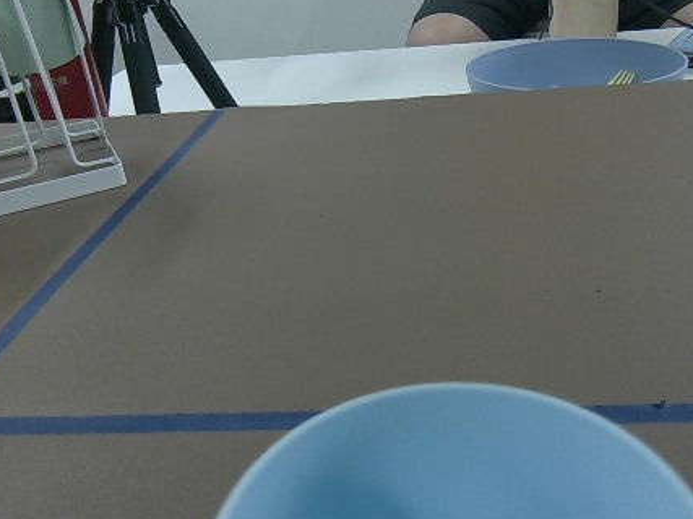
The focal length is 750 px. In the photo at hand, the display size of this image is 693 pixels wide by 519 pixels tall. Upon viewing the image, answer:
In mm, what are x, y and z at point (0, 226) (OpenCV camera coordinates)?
(-204, -19, 462)

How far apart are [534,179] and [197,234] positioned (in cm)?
19.5

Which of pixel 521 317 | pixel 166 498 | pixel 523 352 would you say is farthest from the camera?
pixel 521 317

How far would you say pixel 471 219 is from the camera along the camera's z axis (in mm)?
397

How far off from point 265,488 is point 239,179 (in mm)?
347

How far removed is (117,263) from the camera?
0.40 metres

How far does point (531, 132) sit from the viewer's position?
50.9 centimetres

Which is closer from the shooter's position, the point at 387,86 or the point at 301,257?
the point at 301,257

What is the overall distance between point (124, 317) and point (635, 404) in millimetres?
222

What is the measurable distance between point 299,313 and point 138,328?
0.07m

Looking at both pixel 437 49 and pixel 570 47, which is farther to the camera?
pixel 437 49

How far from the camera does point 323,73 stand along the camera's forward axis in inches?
45.06

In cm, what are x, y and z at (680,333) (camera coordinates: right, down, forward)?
(12.9, 2.9, 28.4)

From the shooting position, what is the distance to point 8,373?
0.32 meters

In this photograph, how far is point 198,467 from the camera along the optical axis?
25.1 cm

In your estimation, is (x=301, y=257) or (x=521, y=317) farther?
(x=301, y=257)

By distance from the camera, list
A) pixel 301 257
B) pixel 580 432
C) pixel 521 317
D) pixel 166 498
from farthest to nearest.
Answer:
pixel 301 257
pixel 521 317
pixel 166 498
pixel 580 432

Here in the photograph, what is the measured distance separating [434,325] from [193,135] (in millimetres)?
337

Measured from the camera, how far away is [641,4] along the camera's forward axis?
4.105 feet

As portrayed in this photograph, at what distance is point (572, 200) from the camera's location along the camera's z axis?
40.3 centimetres

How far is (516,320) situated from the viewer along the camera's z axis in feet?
1.00

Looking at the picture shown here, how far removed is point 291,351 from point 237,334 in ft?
0.10

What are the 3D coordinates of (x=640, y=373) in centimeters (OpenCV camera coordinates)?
(10.6, 4.1, 26.5)
